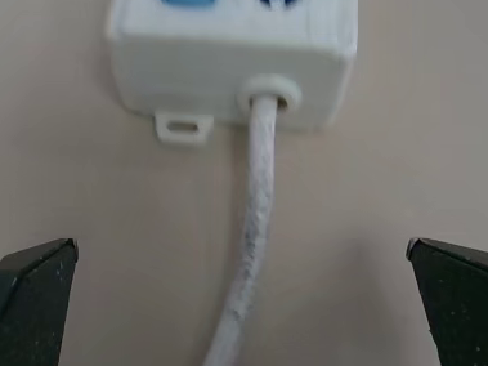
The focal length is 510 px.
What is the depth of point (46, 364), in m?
0.083
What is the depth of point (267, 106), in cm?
13.1
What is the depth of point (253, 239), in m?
0.119
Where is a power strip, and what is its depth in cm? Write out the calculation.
Pixel: (234, 10)
Edge pixels: (108, 26), (357, 26)
Span in pixels = 357 - 108 = 249 px
True span ≈ 5.9 cm
Depth = focal length × true span / span in pixels = 510 × 5.9 / 249 = 12.1 cm
